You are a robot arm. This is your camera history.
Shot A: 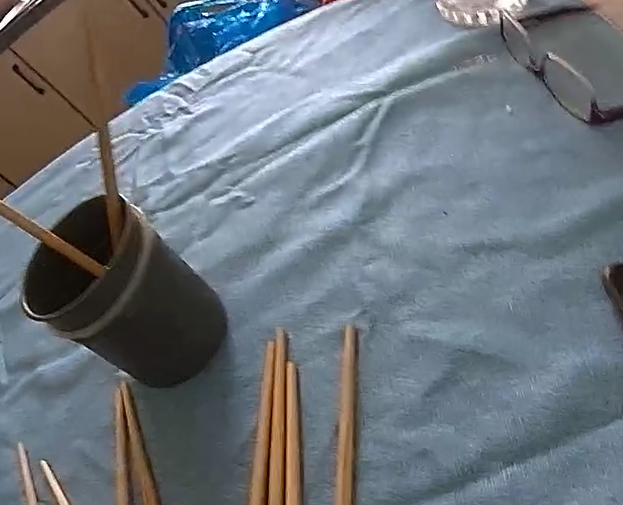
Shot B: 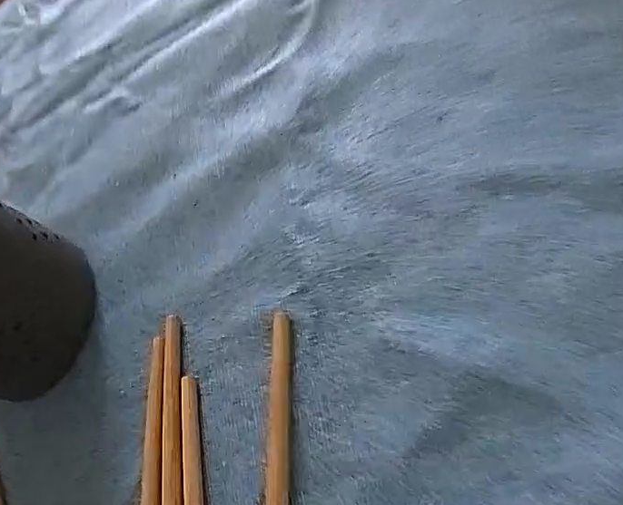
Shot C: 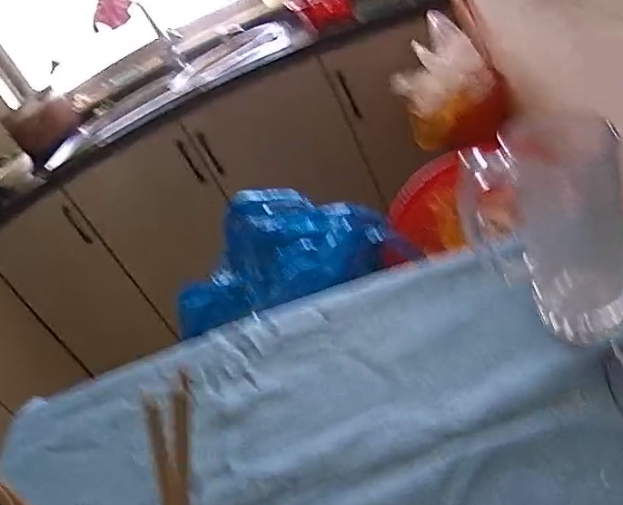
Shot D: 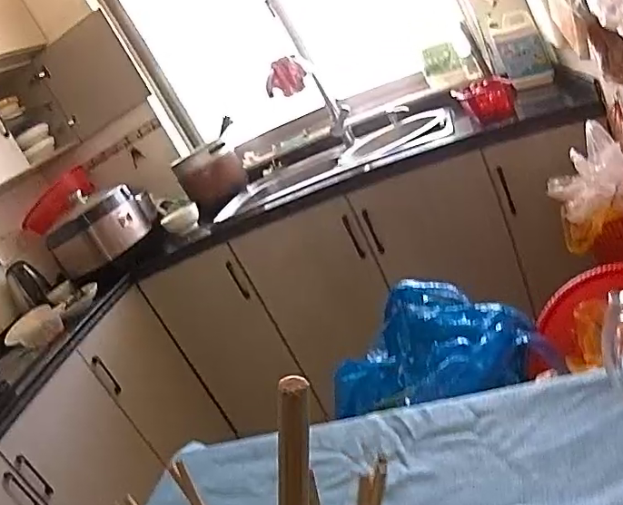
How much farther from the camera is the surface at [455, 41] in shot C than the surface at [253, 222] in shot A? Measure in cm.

63.4

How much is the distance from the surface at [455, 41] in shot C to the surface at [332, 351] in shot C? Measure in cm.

79.1

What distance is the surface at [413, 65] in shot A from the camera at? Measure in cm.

41.9

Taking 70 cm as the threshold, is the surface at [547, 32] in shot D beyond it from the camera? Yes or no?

Yes

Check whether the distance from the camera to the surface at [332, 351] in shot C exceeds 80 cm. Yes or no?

No

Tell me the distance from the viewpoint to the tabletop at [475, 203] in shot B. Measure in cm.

17.1

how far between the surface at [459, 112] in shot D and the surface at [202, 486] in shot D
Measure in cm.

129.7

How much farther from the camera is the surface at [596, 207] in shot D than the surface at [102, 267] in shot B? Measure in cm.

83.9

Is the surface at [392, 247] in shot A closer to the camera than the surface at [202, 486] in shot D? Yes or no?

Yes

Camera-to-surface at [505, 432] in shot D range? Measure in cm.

50.0

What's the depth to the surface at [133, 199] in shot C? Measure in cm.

143.1

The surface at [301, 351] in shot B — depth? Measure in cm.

17.0

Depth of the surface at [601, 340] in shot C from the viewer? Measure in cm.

37.5

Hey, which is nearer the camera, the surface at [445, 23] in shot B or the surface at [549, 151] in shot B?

surface at [549, 151] in shot B

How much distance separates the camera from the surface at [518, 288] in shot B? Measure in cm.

15.5

